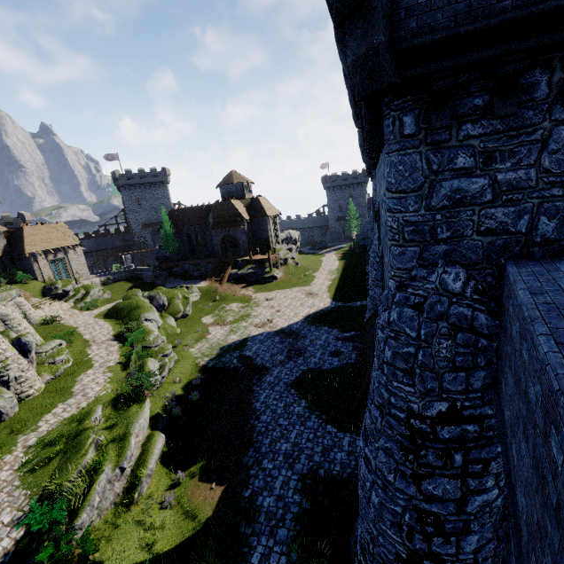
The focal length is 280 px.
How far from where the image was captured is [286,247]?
50.6m

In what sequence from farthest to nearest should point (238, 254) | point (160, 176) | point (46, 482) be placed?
point (160, 176) → point (238, 254) → point (46, 482)

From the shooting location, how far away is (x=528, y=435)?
315cm

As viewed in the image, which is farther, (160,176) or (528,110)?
(160,176)

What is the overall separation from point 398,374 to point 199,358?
67.2 feet

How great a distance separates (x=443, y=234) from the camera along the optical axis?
5.88 m

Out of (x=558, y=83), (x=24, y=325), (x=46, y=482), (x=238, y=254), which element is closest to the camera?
(x=558, y=83)

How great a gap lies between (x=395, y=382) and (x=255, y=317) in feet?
82.7

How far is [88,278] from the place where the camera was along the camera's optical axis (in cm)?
4358

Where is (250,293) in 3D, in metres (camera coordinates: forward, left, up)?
(39.53, 4.40, -1.65)

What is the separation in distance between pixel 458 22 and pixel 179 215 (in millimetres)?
52874

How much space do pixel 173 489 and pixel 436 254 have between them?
1492 centimetres

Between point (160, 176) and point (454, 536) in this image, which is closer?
point (454, 536)

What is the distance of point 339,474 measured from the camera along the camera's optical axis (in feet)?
42.3

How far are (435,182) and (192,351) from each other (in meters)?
23.8

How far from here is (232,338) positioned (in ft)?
88.5

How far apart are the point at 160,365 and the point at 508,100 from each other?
22.0 m

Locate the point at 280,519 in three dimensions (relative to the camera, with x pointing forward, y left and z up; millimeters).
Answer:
(11433, 59, -9551)

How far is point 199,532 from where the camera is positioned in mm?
11338

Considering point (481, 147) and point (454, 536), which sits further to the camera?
point (454, 536)

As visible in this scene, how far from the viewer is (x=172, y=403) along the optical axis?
18.2 m

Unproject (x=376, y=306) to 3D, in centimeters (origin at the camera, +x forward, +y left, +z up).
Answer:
(1472, -489, -126)

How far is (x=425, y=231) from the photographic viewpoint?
5.96 meters
